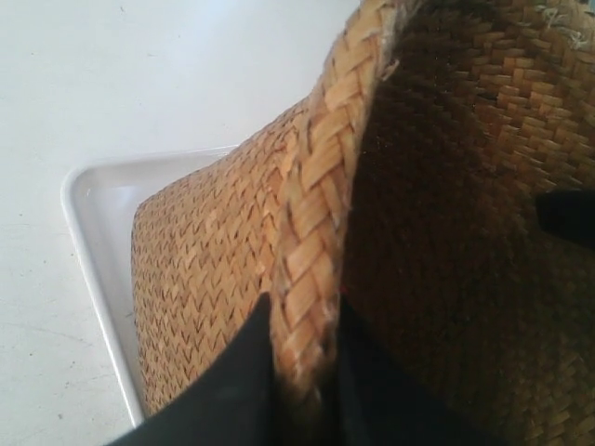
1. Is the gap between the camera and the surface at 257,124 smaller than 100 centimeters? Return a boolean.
true
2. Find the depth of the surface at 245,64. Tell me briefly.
The depth at the surface at 245,64 is 51.0 centimeters.
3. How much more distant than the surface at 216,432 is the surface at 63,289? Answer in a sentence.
From the camera, the surface at 63,289 is more distant than the surface at 216,432 by 24.4 centimeters.
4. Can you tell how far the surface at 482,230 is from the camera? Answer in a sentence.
The range from the camera to the surface at 482,230 is 22.5 centimeters.
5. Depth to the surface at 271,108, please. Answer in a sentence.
The distance from the camera to the surface at 271,108 is 50.2 centimeters.
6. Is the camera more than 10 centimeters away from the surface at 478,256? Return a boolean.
true
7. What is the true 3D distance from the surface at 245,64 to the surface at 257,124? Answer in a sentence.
The surface at 245,64 and the surface at 257,124 sit about 8.0 centimeters from each other.
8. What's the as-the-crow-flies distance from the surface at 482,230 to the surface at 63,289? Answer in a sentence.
Measured point to point, the surface at 482,230 and the surface at 63,289 are 26.1 centimeters apart.
